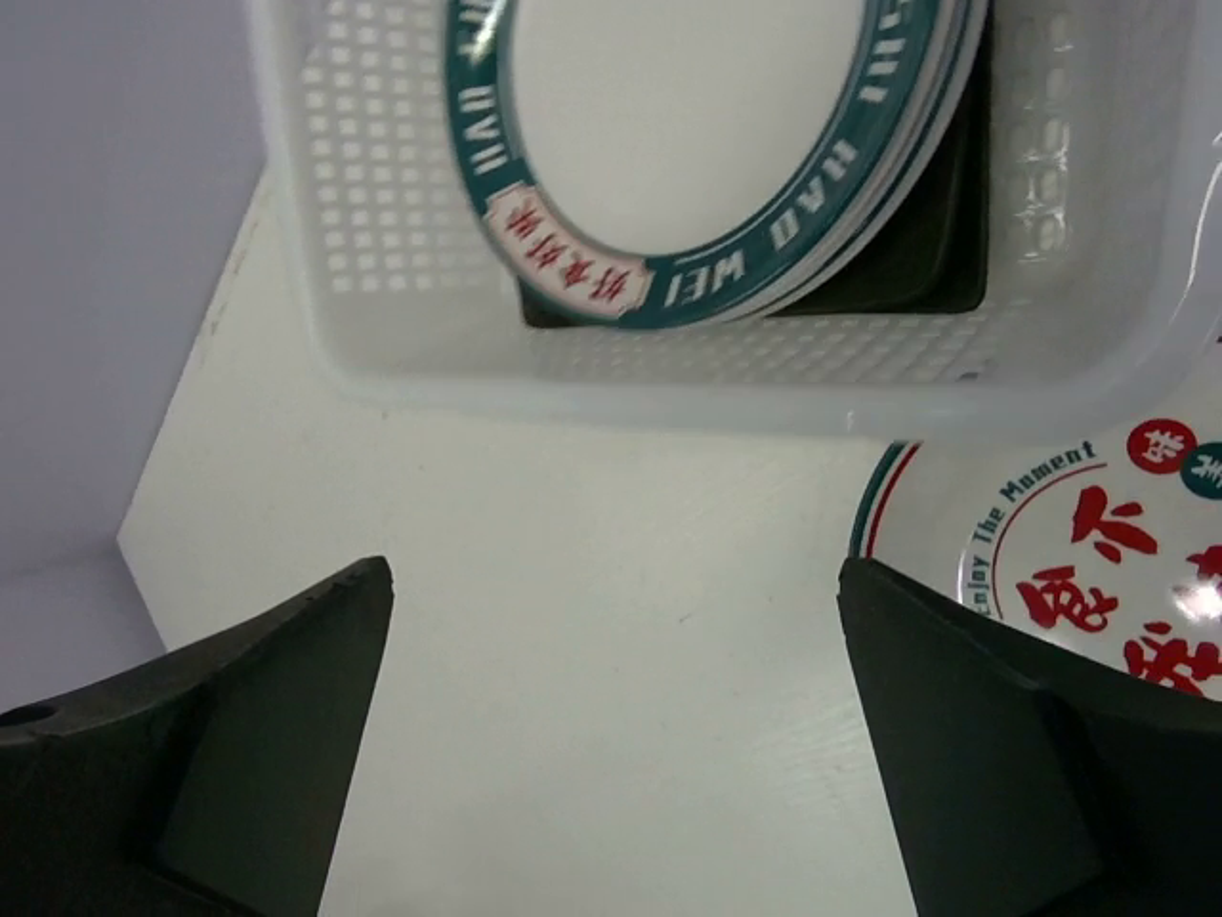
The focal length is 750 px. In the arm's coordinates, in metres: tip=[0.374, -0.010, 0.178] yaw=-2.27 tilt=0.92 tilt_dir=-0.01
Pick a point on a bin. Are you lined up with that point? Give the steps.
Bin: at (669, 363)
Where the gripper would land if it went straight down: (907, 459)
Offset right in the image ≈ -0.059 m
Offset up in the image ≈ 0.036 m
Image right, in the arm's axes = (cos(yaw), sin(yaw)) = (cos(-2.27), sin(-2.27)) = (-0.644, -0.765)
Image up, in the arm's axes = (-sin(yaw), cos(yaw)) = (0.765, -0.644)
Move = offset right × image right + offset up × image up = -0.059 × (-0.644, -0.765) + 0.036 × (0.765, -0.644) = (0.066, 0.022) m
Goal = tip + move = (0.374, -0.010) + (0.066, 0.022) = (0.440, 0.012) m
Distance to move = √(0.066² + 0.022²) = 0.070 m
Lined up (within 0.02 m)? 0.070 ≥ 0.02, so no
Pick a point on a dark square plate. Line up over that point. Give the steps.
Dark square plate: at (951, 249)
Where the gripper would land if it went straight down: (907, 459)
Offset right in the image ≈ 0.018 m
Offset up in the image ≈ 0.073 m
Image right, in the arm's axes = (cos(yaw), sin(yaw)) = (cos(-2.27), sin(-2.27)) = (-0.644, -0.765)
Image up, in the arm's axes = (-sin(yaw), cos(yaw)) = (0.765, -0.644)
Move = offset right × image right + offset up × image up = 0.018 × (-0.644, -0.765) + 0.073 × (0.765, -0.644) = (0.044, -0.061) m
Goal = tip + move = (0.374, -0.010) + (0.044, -0.061) = (0.418, -0.071) m
Distance to move = √(0.044² + (-0.061)²) = 0.075 m
Already lined up (within 0.02 m)? 0.075 ≥ 0.02, so no
